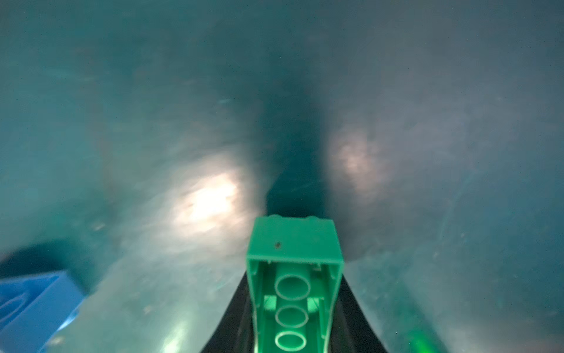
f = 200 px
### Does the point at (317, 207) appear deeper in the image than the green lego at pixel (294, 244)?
Yes

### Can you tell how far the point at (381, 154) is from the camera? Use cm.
7.9 cm

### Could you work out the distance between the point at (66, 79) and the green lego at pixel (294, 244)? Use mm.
96 mm

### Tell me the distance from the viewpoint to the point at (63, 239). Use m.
0.098 m

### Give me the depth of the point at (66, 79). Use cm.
7.0 cm

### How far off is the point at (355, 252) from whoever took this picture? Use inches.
3.9 in

